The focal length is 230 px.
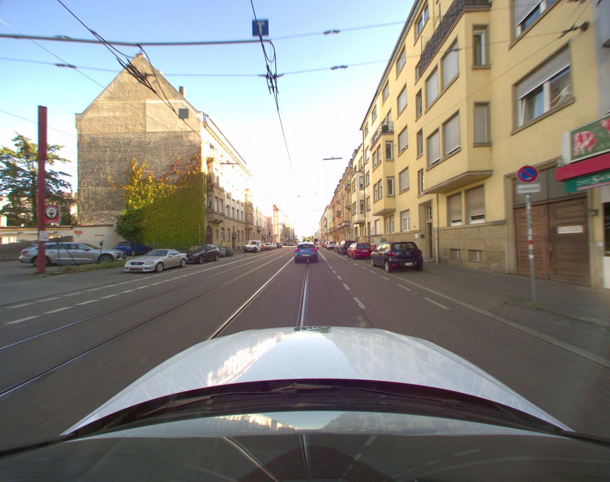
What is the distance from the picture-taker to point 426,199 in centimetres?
1468

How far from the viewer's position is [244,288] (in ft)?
25.1

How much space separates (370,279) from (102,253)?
56.7ft

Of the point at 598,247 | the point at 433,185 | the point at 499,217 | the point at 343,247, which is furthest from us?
the point at 343,247

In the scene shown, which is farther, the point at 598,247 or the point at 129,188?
the point at 129,188

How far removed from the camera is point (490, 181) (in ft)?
30.9

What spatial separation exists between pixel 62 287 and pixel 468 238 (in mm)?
17201

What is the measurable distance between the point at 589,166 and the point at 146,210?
3311cm

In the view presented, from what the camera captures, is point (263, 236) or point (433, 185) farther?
point (263, 236)

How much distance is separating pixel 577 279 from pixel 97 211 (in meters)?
38.5

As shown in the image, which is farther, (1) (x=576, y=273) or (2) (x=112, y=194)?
(2) (x=112, y=194)

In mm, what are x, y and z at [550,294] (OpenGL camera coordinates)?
(6042, -1355, -5715)

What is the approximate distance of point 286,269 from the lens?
41.7 feet

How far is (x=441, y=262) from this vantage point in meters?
13.0

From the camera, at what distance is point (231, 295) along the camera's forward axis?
21.8 feet

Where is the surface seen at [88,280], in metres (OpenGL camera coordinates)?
(-9.91, -1.80, -10.23)

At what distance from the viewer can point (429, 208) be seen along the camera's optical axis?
15357 mm

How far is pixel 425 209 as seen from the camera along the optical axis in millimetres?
15432

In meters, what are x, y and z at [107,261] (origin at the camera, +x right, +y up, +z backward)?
(-13.54, -1.47, -15.30)

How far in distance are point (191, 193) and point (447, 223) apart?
25928 millimetres

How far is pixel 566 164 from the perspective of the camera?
226 inches

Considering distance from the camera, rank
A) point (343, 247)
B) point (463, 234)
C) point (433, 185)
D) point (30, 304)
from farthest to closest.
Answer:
point (343, 247), point (433, 185), point (463, 234), point (30, 304)

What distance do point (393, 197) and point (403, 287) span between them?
46.3 ft
